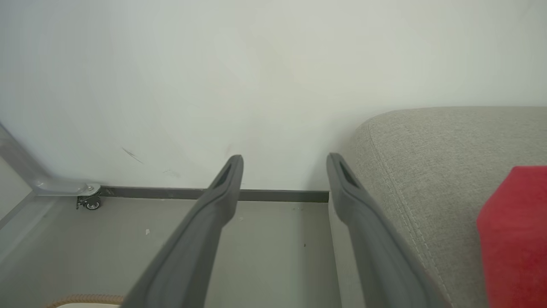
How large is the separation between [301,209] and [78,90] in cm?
58.5

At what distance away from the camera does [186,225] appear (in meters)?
0.069

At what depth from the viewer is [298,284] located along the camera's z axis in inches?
17.67

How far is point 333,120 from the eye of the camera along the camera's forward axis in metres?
0.418

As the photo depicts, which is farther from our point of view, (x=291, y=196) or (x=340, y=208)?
(x=291, y=196)

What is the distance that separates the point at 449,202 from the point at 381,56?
24.7 centimetres

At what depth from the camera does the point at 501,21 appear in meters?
0.280

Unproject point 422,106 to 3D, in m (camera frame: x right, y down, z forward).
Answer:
(0.273, -0.079, 0.378)

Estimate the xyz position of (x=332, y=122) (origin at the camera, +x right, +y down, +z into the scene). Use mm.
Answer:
(122, -56, 423)

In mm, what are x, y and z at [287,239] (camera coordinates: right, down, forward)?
(40, 221, 526)

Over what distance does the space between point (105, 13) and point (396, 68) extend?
1.565 ft

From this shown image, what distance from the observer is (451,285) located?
0.144 metres

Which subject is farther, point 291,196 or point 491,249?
point 291,196

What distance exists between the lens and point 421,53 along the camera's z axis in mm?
322

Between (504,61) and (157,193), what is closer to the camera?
(504,61)

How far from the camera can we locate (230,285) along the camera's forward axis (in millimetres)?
451

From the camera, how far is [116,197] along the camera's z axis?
65.0cm

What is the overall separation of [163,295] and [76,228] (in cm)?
75.9

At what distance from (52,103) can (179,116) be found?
0.294 meters

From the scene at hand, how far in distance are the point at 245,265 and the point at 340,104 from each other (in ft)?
1.327

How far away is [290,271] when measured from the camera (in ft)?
1.541

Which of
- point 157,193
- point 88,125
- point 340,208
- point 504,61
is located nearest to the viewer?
point 340,208

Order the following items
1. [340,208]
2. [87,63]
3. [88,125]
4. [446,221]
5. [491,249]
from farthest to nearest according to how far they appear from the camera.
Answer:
1. [88,125]
2. [87,63]
3. [446,221]
4. [491,249]
5. [340,208]
